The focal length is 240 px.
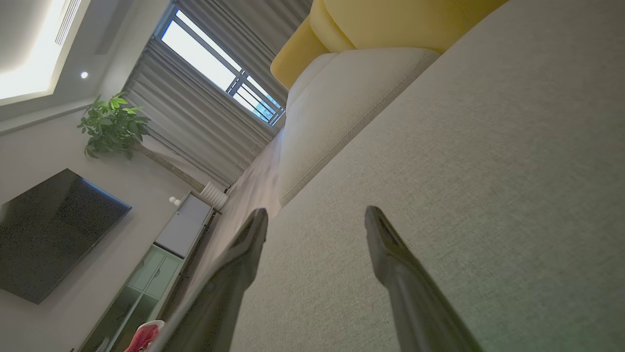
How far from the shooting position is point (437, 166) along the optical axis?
0.724ft

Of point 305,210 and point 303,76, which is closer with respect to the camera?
point 305,210

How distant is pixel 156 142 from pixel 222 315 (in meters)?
4.334

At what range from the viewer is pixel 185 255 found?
7.876ft

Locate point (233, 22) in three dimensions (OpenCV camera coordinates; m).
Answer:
(-1.032, -2.241, 3.064)

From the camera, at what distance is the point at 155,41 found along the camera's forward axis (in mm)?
3133

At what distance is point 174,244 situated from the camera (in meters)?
2.383

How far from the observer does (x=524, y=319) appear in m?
0.121

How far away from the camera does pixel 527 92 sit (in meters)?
0.197

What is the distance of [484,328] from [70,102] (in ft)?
14.711

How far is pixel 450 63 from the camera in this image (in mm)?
326

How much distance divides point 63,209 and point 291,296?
289.2cm

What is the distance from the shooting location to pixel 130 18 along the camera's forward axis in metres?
2.892

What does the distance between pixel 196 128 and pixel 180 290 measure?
8.032 ft

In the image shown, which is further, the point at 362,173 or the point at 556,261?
the point at 362,173

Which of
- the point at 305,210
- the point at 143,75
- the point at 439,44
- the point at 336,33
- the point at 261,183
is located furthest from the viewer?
the point at 143,75

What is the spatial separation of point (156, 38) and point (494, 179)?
4.237 metres

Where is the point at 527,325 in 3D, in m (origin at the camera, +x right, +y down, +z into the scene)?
(0.111, 0.067, 0.119)

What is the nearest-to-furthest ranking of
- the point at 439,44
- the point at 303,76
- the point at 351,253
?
the point at 351,253 → the point at 439,44 → the point at 303,76

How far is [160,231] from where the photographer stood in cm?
238.0

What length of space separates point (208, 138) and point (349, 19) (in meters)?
3.301

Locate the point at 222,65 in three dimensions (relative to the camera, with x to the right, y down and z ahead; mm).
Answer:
(-1289, -1864, 3420)

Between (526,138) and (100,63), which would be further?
(100,63)
